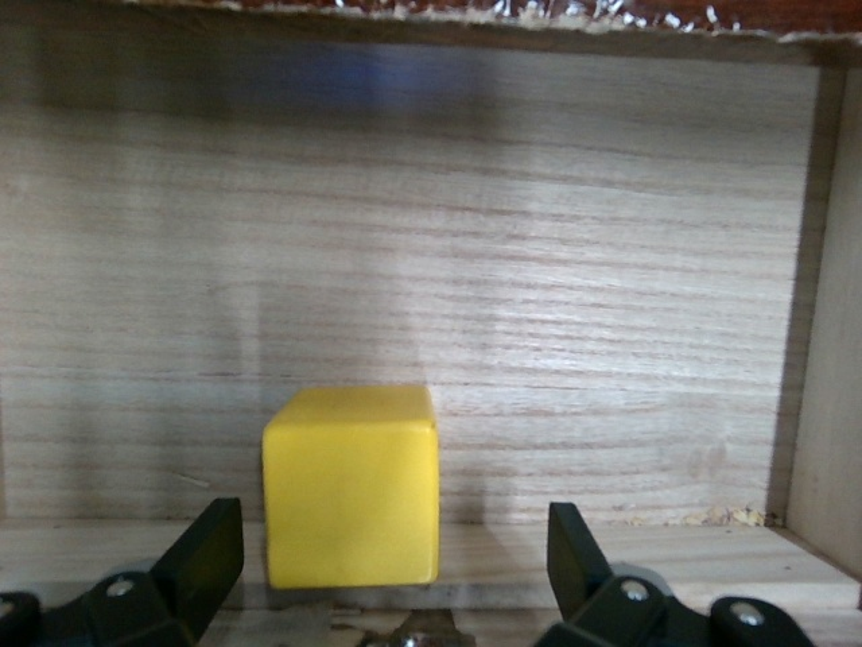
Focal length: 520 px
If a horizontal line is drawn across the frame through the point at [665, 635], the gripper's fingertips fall above it.
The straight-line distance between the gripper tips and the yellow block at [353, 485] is 26 millimeters.
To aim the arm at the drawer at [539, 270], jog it 50 millimeters to the right and 76 millimeters up.
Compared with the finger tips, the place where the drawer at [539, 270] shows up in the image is higher.
